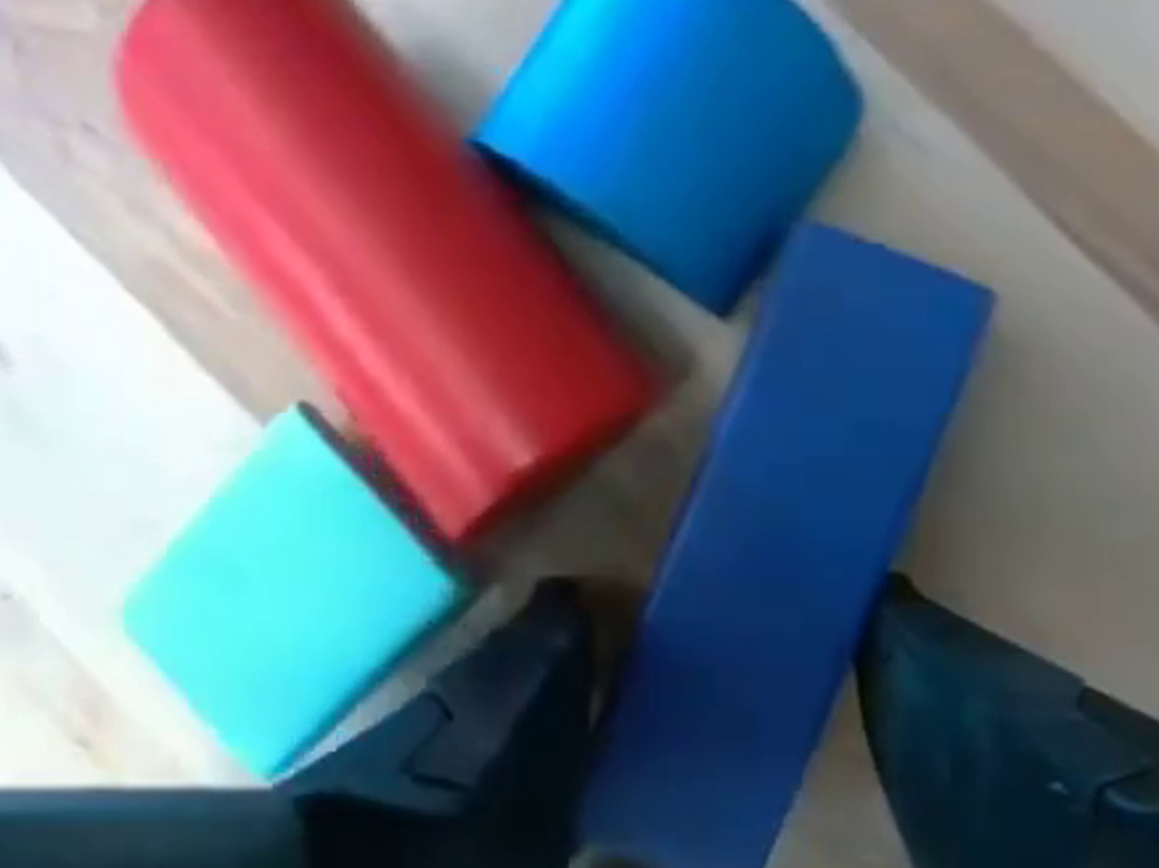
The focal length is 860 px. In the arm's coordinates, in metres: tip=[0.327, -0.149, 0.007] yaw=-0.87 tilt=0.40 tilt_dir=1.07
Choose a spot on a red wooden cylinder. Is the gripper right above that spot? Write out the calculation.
Red wooden cylinder: at (382, 255)
Where the gripper would land: (720, 623)
Offset right in the picture: about -0.031 m
Offset up in the picture: about 0.041 m
Picture right, in the arm's axes = (cos(yaw), sin(yaw)) = (cos(-0.87), sin(-0.87)) = (0.645, -0.764)
Picture up, in the arm's axes = (-sin(yaw), cos(yaw)) = (0.764, 0.645)
Move = offset right * picture right + offset up * picture up = -0.031 * (0.645, -0.764) + 0.041 * (0.764, 0.645) = (0.011, 0.050) m
Goal = tip + move = (0.327, -0.149) + (0.011, 0.050) = (0.338, -0.099) m
Length of the move = sqrt(0.011^2 + 0.050^2) = 0.051 m
Lined up (within 0.02 m)? 0.051 >= 0.02, so no
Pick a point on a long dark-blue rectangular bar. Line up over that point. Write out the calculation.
Long dark-blue rectangular bar: at (792, 543)
Where the gripper would land: (720, 623)
Offset right in the picture: about 0.009 m
Offset up in the picture: about 0.011 m
Picture right, in the arm's axes = (cos(yaw), sin(yaw)) = (cos(-0.87), sin(-0.87)) = (0.645, -0.764)
Picture up, in the arm's axes = (-sin(yaw), cos(yaw)) = (0.764, 0.645)
Move = offset right * picture right + offset up * picture up = 0.009 * (0.645, -0.764) + 0.011 * (0.764, 0.645) = (0.014, 0.000) m
Goal = tip + move = (0.327, -0.149) + (0.014, 0.000) = (0.341, -0.149) m
Length of the move = sqrt(0.014^2 + 0.000^2) = 0.014 m
Already lined up (within 0.02 m)? 0.014 < 0.02, so yes
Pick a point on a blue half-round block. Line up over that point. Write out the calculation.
Blue half-round block: at (673, 123)
Where the gripper would land: (720, 623)
Offset right in the picture: about -0.003 m
Offset up in the picture: about 0.055 m
Picture right, in the arm's axes = (cos(yaw), sin(yaw)) = (cos(-0.87), sin(-0.87)) = (0.645, -0.764)
Picture up, in the arm's axes = (-sin(yaw), cos(yaw)) = (0.764, 0.645)
Move = offset right * picture right + offset up * picture up = -0.003 * (0.645, -0.764) + 0.055 * (0.764, 0.645) = (0.040, 0.038) m
Goal = tip + move = (0.327, -0.149) + (0.040, 0.038) = (0.367, -0.111) m
Length of the move = sqrt(0.040^2 + 0.038^2) = 0.055 m
Already lined up (within 0.02 m)? 0.055 >= 0.02, so no
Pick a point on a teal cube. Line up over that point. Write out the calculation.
Teal cube: at (289, 586)
Where the gripper would land: (720, 623)
Offset right in the picture: about -0.047 m
Offset up in the picture: about 0.006 m
Picture right, in the arm's axes = (cos(yaw), sin(yaw)) = (cos(-0.87), sin(-0.87)) = (0.645, -0.764)
Picture up, in the arm's axes = (-sin(yaw), cos(yaw)) = (0.764, 0.645)
Move = offset right * picture right + offset up * picture up = -0.047 * (0.645, -0.764) + 0.006 * (0.764, 0.645) = (-0.026, 0.040) m
Goal = tip + move = (0.327, -0.149) + (-0.026, 0.040) = (0.301, -0.109) m
Length of the move = sqrt((-0.026)^2 + 0.040^2) = 0.048 m
Already lined up (within 0.02 m)? 0.048 >= 0.02, so no
